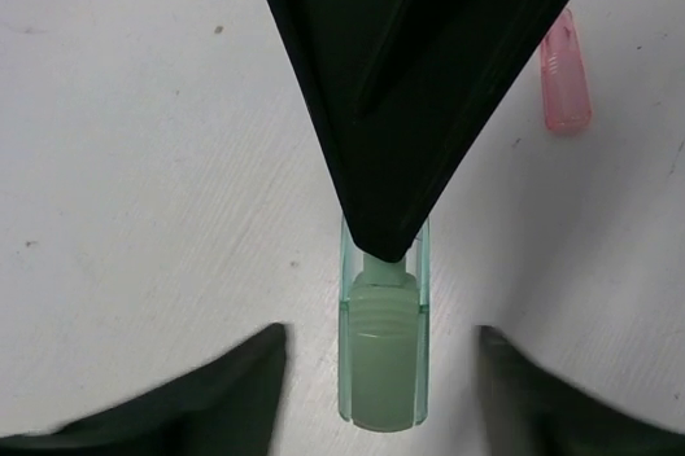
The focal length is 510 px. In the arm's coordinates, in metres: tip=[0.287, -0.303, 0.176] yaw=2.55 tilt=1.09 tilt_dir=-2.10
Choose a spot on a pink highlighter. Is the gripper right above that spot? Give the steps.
Pink highlighter: pixel (568, 112)
Spot straight below the gripper: (380, 335)
Error right in the image ~ 0.091 m
Error up in the image ~ 0.149 m
Image right, in the arm's axes = (cos(yaw), sin(yaw)) = (cos(2.55), sin(2.55)) = (-0.830, 0.558)
Image up, in the arm's axes = (-sin(yaw), cos(yaw)) = (-0.558, -0.830)
Move = error right * image right + error up * image up = 0.091 * (-0.830, 0.558) + 0.149 * (-0.558, -0.830) = (-0.159, -0.073) m
Target = tip + move = (0.287, -0.303) + (-0.159, -0.073) = (0.128, -0.376) m
Length of the move = sqrt((-0.159)**2 + (-0.073)**2) = 0.175 m
Lined up (within 0.02 m)? 0.175 >= 0.02, so no
